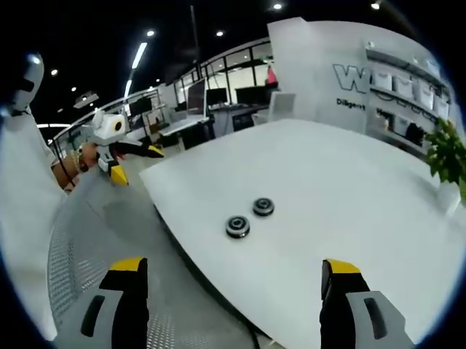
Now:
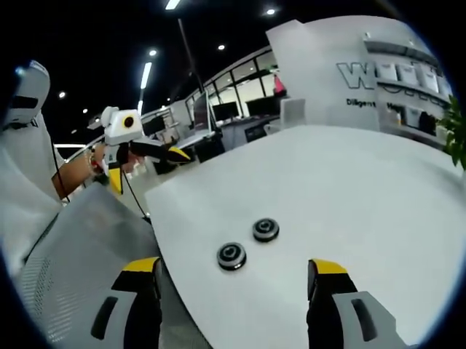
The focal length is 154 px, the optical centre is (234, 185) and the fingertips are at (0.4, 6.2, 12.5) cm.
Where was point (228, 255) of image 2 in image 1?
[236, 225]
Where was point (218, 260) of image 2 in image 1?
[227, 229]
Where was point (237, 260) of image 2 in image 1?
[243, 230]
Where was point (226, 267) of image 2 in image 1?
[234, 235]
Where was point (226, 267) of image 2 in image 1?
[233, 235]
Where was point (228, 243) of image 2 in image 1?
[235, 216]
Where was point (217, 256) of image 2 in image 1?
[225, 226]
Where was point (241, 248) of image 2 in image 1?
[246, 220]
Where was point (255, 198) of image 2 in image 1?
[251, 181]
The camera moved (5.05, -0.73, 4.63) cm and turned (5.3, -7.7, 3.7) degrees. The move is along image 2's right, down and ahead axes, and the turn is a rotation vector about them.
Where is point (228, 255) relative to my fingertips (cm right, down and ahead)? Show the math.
In image 1: (236, 225)
Lens distortion: small
Corrected for the turn = (236, 225) rotated by (-5.3, 7.7, -3.7) degrees = (260, 240)
Shift in x = 260 - 228 = 32 px
Pixels from centre = 260 - 234 = 26 px
Depth = (focal length · move right - pixels from centre · move ahead) / shift = (154 · 5.05 - 26 · 4.63) / 32 = (777.7 - 120.38) / 32 = 657.32 / 32 = 20.5 cm
Right of the camera ≈ -0.9 cm
Down from the camera ≈ 10.1 cm
From the fingertips = (right, down, depth) - fingertips = (-0.9, 10.1, 20.5) - (0.4, 6.2, 12.5) = (-1.3, 3.9, 8.0) cm
Is that point where the fingertips would close? no
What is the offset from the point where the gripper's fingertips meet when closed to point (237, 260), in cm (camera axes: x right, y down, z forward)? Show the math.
In image 1: (243, 230)
Lens distortion: small
Corrected for the turn = (243, 230) rotated by (-5.3, 7.7, -3.7) degrees = (268, 246)
Shift in x = 268 - 237 = 31 px
Pixels from centre = 268 - 234 = 34 px
Depth = (focal length · move right - pixels from centre · move ahead) / shift = (154 · 5.05 - 34 · 4.63) / 31 = (777.7 - 157.42) / 31 = 620.28 / 31 = 20.0 cm
Right of the camera ≈ 0.4 cm
Down from the camera ≈ 10.7 cm
From the fingertips = (right, down, depth) - fingertips = (0.4, 10.7, 20.0) - (0.4, 6.2, 12.5) = (0.0, 4.5, 7.5) cm
Is that point where the fingertips would close? no
